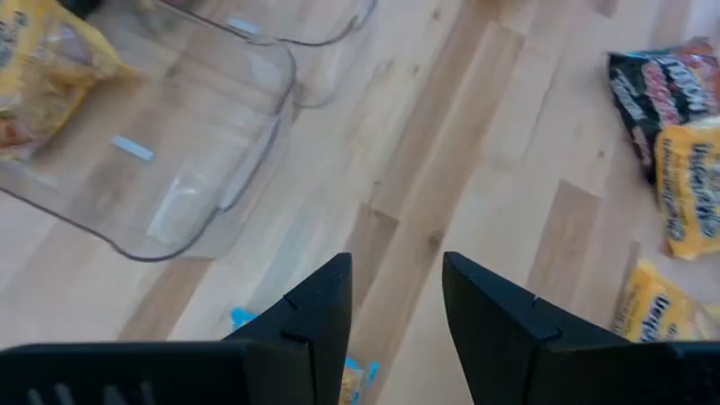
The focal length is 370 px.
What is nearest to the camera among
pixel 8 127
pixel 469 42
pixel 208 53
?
pixel 8 127

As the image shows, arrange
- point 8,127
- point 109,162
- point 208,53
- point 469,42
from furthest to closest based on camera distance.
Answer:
point 469,42 > point 208,53 > point 109,162 > point 8,127

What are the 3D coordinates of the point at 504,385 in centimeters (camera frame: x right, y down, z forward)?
(2.7, 3.4, 6.9)

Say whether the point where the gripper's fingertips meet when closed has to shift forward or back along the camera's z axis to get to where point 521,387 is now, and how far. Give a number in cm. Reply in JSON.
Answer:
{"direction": "back", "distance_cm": 4.7}

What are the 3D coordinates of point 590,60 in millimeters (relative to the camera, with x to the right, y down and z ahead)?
(263, -168, 417)

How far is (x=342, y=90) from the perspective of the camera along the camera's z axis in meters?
0.366

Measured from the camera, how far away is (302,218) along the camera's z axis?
12.85 inches

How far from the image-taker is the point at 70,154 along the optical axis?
0.311 metres

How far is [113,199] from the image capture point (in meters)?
0.307

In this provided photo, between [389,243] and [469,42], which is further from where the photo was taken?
[469,42]

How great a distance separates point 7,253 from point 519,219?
438 millimetres

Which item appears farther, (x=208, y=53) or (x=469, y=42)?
(x=469, y=42)

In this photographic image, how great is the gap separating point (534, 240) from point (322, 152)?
221 millimetres

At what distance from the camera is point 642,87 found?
371 millimetres

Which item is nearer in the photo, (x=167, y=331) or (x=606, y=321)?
(x=167, y=331)

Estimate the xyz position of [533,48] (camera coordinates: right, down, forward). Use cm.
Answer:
(19.4, -17.8, 41.1)

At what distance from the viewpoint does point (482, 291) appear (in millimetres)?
78

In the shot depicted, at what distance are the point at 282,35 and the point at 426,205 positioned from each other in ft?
0.745

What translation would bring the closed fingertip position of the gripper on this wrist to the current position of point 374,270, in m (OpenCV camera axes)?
(-0.001, 0.039, 0.213)

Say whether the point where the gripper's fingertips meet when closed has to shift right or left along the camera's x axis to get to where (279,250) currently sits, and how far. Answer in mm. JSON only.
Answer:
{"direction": "left", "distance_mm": 83}

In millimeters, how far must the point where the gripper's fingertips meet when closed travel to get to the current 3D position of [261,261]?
226

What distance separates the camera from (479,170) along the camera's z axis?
0.362 m

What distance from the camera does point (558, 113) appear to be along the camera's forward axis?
393 millimetres

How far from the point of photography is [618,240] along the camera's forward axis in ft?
1.185

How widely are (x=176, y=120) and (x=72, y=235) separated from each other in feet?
0.419

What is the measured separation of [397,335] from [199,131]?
0.255 metres

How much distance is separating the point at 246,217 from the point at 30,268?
168 mm
